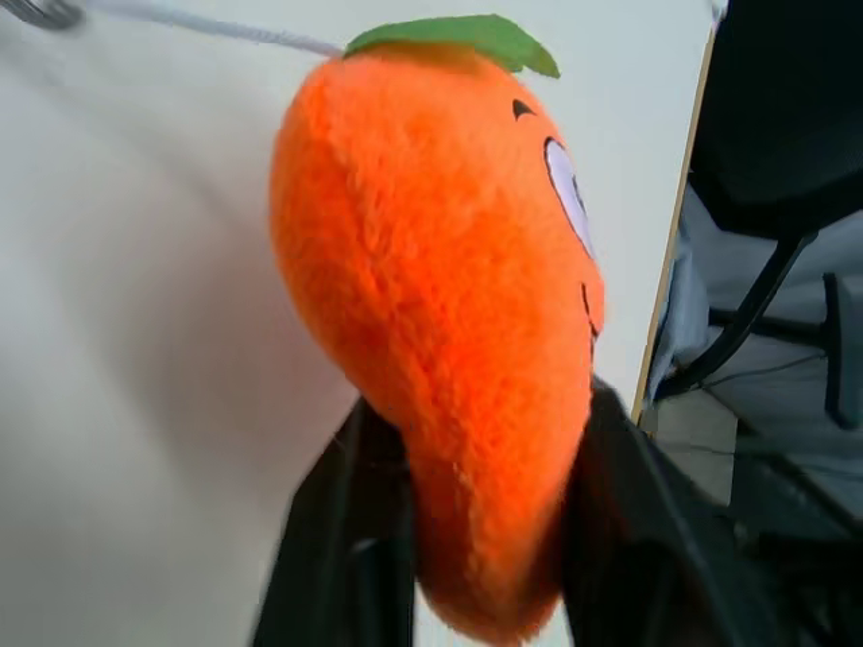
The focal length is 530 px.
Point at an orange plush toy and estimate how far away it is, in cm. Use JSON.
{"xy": [429, 223], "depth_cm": 6.1}
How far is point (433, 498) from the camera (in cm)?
6.1
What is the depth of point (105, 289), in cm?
12.7
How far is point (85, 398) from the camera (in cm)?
12.1
